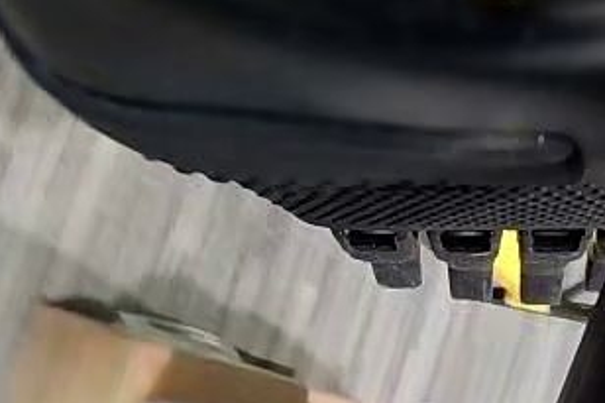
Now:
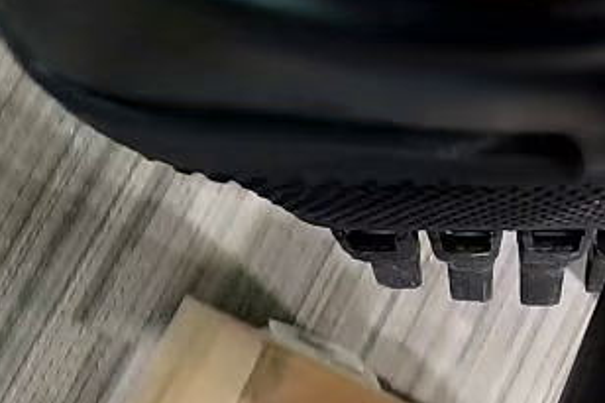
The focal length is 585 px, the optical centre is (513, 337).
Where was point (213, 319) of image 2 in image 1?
[75, 323]
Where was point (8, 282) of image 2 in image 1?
out of view
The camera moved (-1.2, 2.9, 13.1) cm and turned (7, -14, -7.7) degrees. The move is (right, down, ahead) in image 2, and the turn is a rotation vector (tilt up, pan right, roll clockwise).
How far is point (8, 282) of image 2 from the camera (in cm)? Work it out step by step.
Match in image 1: out of view, so can't triangulate
Depth by eye ≈ 46.1 cm
